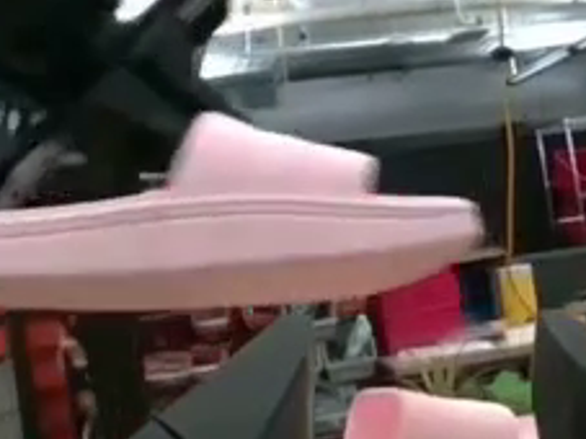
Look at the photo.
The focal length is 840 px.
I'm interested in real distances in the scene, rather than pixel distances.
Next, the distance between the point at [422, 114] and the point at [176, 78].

5.07 metres.

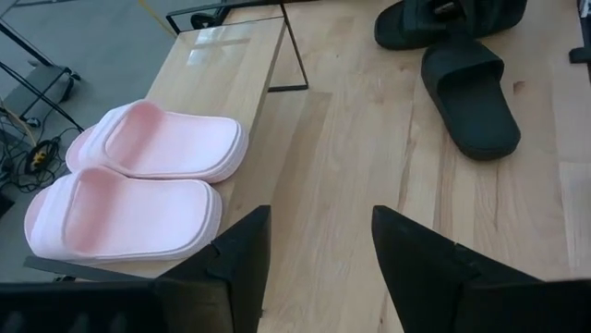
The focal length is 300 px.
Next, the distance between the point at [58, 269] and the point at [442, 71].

0.54 metres.

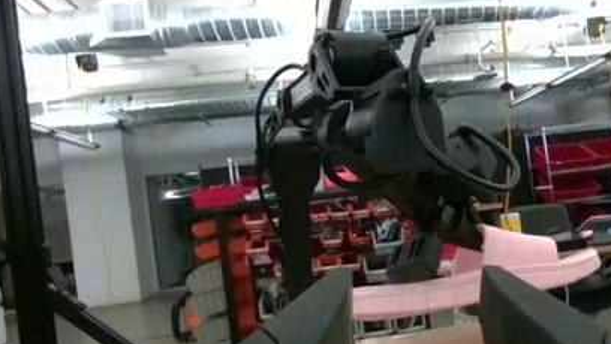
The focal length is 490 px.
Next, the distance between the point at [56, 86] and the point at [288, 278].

4.78 metres.

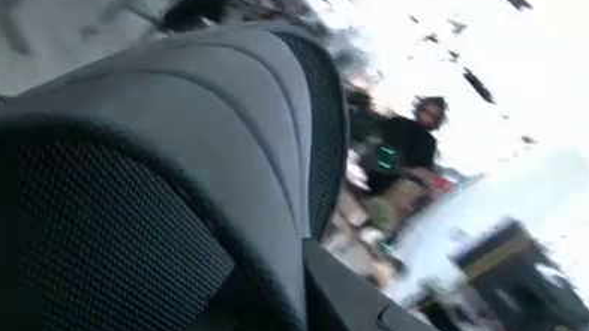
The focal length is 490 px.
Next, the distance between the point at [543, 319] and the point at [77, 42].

3.21 metres.

